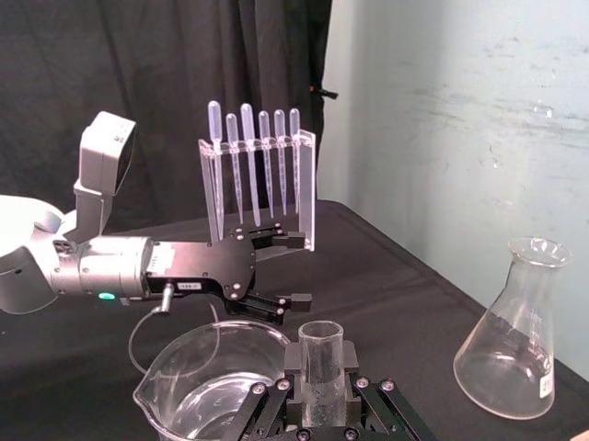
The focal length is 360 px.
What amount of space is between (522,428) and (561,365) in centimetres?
10.4

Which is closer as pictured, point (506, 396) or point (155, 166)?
point (506, 396)

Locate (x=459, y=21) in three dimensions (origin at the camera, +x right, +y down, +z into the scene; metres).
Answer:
(0.334, -0.425, 0.742)

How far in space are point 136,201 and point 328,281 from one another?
34.41 inches

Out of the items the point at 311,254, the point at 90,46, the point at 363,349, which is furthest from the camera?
the point at 90,46

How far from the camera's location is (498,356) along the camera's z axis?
31.1cm

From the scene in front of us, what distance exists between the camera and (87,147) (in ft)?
0.733

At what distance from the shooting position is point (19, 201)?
340 millimetres

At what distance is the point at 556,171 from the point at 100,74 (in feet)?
3.660

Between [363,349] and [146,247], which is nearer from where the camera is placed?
[146,247]

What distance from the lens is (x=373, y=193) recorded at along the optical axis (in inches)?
47.69

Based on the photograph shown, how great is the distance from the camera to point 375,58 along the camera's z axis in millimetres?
1054

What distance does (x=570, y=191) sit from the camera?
0.593m

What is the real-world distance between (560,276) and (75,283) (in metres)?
0.734

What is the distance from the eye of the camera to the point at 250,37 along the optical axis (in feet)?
2.803

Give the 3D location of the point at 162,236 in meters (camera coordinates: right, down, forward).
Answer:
(-0.243, 0.018, 0.649)

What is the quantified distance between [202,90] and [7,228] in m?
0.816

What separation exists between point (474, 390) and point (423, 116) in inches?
28.72

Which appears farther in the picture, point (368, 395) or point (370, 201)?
point (370, 201)

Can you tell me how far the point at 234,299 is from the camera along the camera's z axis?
12.31 inches

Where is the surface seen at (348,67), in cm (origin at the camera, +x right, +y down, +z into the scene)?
(16.9, -53.4, 121.0)

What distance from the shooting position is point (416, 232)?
3.342ft

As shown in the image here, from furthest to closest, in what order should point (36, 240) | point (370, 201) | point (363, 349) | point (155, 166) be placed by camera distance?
point (370, 201) → point (155, 166) → point (363, 349) → point (36, 240)
